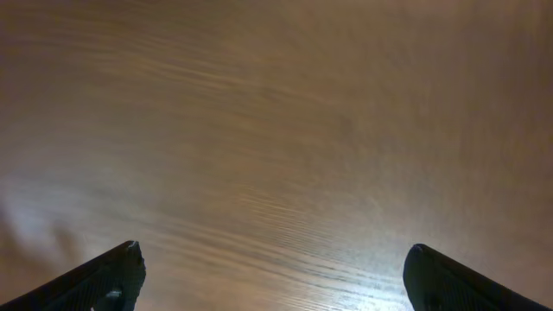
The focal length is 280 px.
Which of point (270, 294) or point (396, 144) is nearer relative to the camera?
point (396, 144)

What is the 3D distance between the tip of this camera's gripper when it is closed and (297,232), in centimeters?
17.9

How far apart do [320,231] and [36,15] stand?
34.8 cm

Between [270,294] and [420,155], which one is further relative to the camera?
[270,294]

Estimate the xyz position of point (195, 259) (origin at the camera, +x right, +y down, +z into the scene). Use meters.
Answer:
(-0.078, 0.105, 0.279)

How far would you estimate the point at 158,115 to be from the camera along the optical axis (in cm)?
27.0

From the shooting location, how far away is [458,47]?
9.55 inches

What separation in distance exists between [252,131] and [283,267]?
0.134m

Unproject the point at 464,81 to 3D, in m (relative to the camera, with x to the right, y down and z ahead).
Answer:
(0.168, -0.064, 0.244)

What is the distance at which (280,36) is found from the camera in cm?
25.5

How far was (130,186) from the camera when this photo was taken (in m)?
0.279

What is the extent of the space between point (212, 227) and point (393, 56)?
0.761 feet

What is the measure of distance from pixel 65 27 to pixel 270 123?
0.731ft

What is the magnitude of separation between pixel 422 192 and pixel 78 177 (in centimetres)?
33.6

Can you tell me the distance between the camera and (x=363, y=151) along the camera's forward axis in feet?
0.841

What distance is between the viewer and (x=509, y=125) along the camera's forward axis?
0.244m

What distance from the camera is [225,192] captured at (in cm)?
27.1

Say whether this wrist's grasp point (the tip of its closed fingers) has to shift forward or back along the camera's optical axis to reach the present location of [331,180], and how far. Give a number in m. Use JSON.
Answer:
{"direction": "forward", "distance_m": 0.166}

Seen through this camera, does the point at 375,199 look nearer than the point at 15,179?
Yes

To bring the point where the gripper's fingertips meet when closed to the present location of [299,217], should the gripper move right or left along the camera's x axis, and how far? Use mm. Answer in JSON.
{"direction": "right", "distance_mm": 24}

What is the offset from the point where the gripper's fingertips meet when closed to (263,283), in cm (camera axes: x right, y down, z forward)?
(-1.0, 9.2, 18.0)

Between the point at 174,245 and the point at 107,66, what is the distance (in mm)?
188

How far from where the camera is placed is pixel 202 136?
0.268 metres

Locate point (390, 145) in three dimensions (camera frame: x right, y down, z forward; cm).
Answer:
(10.5, -0.8, 25.4)

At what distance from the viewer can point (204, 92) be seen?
0.265 meters
